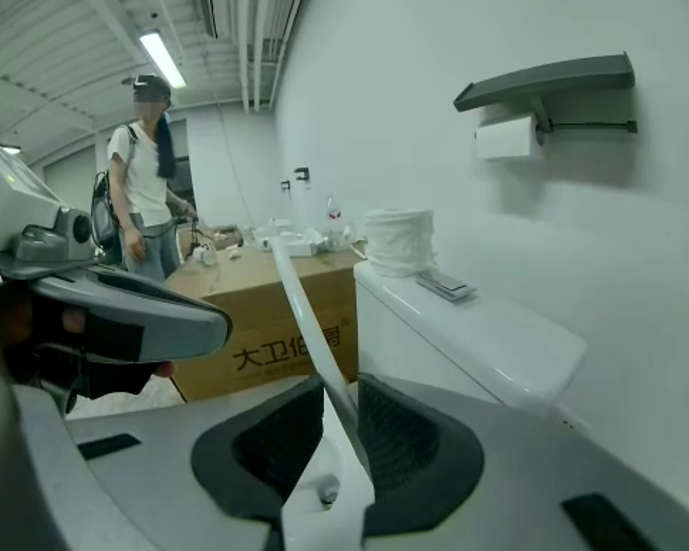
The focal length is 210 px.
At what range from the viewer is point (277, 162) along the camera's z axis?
10.706 feet

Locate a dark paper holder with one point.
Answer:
[550,80]

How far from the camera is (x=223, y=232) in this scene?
293.9cm

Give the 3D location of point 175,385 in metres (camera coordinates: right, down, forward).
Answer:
(-0.534, 0.351, 0.530)

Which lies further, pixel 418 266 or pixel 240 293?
pixel 240 293

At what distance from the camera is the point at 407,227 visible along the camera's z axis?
0.30 m

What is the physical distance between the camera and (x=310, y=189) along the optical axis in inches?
65.94

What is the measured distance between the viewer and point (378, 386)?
0.09 metres

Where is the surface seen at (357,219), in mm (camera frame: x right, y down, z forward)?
(60, -261, 973)

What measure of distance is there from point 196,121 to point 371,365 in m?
4.30

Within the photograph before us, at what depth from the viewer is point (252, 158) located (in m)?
3.13

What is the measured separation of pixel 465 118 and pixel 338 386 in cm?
53.2

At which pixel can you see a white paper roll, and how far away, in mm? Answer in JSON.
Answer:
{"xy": [401, 240], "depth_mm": 311}

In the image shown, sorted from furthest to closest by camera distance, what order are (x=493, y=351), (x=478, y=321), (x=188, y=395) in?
(x=188, y=395), (x=478, y=321), (x=493, y=351)

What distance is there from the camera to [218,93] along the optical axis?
7.900 feet

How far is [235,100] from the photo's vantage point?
2652 mm

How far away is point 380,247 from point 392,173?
441mm

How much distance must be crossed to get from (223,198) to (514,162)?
384.1cm

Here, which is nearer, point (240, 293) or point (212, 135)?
point (240, 293)
